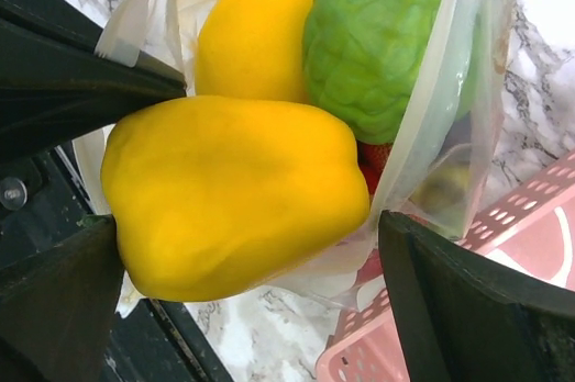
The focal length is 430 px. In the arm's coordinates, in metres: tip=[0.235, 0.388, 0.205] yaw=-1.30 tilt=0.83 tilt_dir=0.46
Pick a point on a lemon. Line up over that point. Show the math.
Lemon: pixel (253, 36)
Where the gripper would land: (255, 221)
Gap right in the picture ~ -0.009 m
Gap up in the picture ~ 0.072 m
Picture right, in the arm's axes = (cos(yaw), sin(yaw)) = (cos(-1.30), sin(-1.30)) = (0.267, -0.964)
Picture up, in the arm's axes = (-sin(yaw), cos(yaw)) = (0.964, 0.267)
Move = gap right * picture right + gap up * picture up = -0.009 * (0.267, -0.964) + 0.072 * (0.964, 0.267) = (0.067, 0.028) m
New position = tip + move = (0.235, 0.388) + (0.067, 0.028) = (0.302, 0.416) m
Distance to move = sqrt(0.067**2 + 0.028**2) = 0.073 m
Lined up before moving (within 0.02 m)? 0.073 >= 0.02, so no
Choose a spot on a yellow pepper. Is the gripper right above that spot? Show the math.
Yellow pepper: pixel (236, 190)
Where the gripper would land: (255, 221)
Gap right in the picture ~ -0.001 m
Gap up in the picture ~ 0.013 m
Picture right, in the arm's axes = (cos(yaw), sin(yaw)) = (cos(-1.30), sin(-1.30)) = (0.267, -0.964)
Picture up, in the arm's axes = (-sin(yaw), cos(yaw)) = (0.964, 0.267)
Move = gap right * picture right + gap up * picture up = -0.001 * (0.267, -0.964) + 0.013 * (0.964, 0.267) = (0.012, 0.004) m
New position = tip + move = (0.235, 0.388) + (0.012, 0.004) = (0.247, 0.392) m
Distance to move = sqrt(0.012**2 + 0.004**2) = 0.013 m
Lined up (within 0.02 m)? 0.013 < 0.02, so yes
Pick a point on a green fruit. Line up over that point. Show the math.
Green fruit: pixel (373, 31)
Where the gripper would land: (255, 221)
Gap right in the picture ~ 0.040 m
Gap up in the picture ~ 0.063 m
Picture right, in the arm's axes = (cos(yaw), sin(yaw)) = (cos(-1.30), sin(-1.30)) = (0.267, -0.964)
Picture up, in the arm's axes = (-sin(yaw), cos(yaw)) = (0.964, 0.267)
Move = gap right * picture right + gap up * picture up = 0.040 * (0.267, -0.964) + 0.063 * (0.964, 0.267) = (0.071, -0.022) m
New position = tip + move = (0.235, 0.388) + (0.071, -0.022) = (0.306, 0.366) m
Distance to move = sqrt(0.071**2 + (-0.022)**2) = 0.074 m
Lined up before moving (within 0.02 m)? 0.074 >= 0.02, so no
